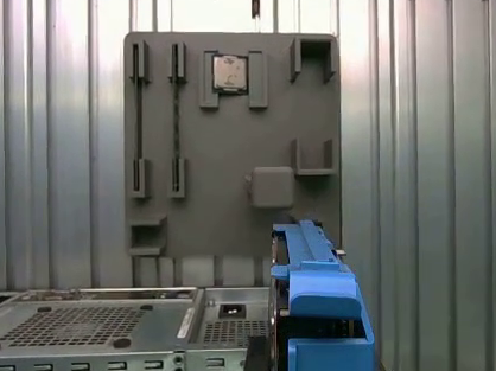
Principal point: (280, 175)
<question>Estimate the offset from the camera to the disk in millimetres, expressed along x right, y down, z forward.</question>
<answer>9, 38, 109</answer>
